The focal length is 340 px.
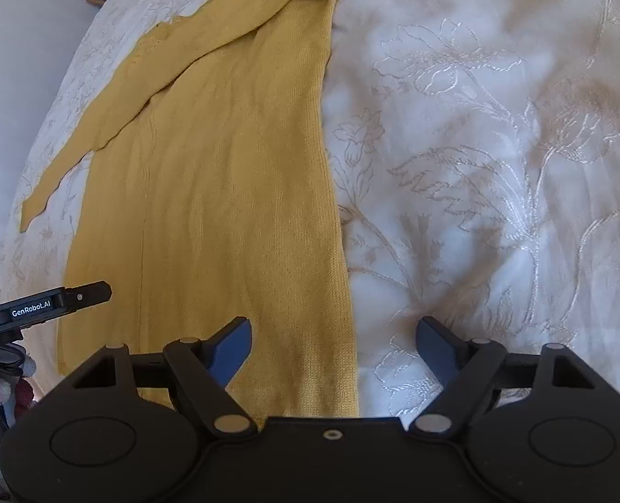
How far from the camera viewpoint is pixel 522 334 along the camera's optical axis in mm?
104

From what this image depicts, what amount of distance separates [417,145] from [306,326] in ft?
0.317

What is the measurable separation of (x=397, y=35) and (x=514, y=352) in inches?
6.80

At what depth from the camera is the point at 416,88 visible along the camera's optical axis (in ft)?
0.479

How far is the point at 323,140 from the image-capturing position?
0.564 ft

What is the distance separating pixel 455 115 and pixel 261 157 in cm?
11.3

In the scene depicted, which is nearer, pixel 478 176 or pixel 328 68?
pixel 478 176

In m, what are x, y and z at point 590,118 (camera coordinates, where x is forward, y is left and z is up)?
(0.096, -0.115, 0.056)

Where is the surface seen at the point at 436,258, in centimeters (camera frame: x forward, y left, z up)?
(12.5, -4.9, -0.3)

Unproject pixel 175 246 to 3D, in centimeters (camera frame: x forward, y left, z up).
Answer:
(22.8, 9.6, 0.4)

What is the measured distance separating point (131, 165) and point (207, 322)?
20.4cm

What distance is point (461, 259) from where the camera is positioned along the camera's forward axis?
0.119 meters

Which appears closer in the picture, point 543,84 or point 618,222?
point 618,222

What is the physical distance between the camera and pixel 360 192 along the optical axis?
15.1 cm

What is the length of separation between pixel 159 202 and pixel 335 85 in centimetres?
16.5

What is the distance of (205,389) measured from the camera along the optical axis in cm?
6.9

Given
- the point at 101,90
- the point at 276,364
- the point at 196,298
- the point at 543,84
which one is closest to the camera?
the point at 543,84

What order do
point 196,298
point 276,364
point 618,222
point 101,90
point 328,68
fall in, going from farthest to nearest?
point 101,90, point 196,298, point 328,68, point 276,364, point 618,222

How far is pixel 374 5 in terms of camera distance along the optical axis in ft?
0.575

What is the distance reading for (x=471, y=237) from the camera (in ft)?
0.386

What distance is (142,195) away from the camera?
0.905 feet

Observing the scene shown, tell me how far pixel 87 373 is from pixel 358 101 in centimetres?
16.8
